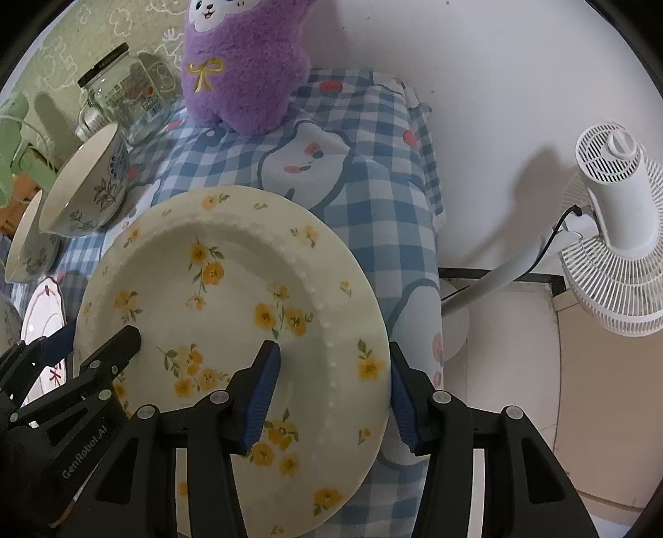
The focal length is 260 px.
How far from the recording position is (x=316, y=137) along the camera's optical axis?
6.99 inches

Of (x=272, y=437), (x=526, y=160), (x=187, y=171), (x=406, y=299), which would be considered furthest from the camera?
(x=526, y=160)

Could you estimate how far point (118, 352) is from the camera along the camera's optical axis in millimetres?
106

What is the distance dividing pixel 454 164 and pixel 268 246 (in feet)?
1.276

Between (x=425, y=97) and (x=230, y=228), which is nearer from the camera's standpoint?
(x=230, y=228)

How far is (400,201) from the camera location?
5.71 inches

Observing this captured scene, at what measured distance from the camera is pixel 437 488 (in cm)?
4.1

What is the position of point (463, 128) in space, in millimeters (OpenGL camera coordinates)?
(197, 229, -286)

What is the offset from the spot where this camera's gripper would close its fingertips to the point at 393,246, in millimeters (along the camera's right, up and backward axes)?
(34, 58, -8)

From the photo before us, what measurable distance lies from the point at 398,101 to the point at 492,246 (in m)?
0.581

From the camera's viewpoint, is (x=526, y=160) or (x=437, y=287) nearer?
(x=437, y=287)

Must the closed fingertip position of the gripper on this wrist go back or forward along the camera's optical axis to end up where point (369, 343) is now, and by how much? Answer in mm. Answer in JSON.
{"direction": "back", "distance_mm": 28}

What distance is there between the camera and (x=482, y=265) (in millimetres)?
740

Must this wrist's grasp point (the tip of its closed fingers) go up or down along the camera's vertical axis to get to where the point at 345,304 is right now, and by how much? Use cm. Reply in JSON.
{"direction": "up", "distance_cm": 2.8}

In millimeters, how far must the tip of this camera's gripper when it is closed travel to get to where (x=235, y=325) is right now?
54

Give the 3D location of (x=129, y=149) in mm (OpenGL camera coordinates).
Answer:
(-264, 179, -223)

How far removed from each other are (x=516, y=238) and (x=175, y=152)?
0.756 metres

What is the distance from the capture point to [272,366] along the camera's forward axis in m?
0.101

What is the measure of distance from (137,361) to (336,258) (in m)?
0.143

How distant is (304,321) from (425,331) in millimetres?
63

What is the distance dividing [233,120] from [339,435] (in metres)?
0.239

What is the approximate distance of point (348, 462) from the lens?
0.084 metres

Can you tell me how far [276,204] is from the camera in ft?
0.413

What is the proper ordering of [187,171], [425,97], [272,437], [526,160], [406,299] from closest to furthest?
[272,437] < [406,299] < [187,171] < [425,97] < [526,160]

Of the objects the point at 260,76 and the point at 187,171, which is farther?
the point at 187,171

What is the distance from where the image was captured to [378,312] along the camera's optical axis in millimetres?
105

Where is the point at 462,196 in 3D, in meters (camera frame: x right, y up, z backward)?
(0.264, 0.174, -0.439)
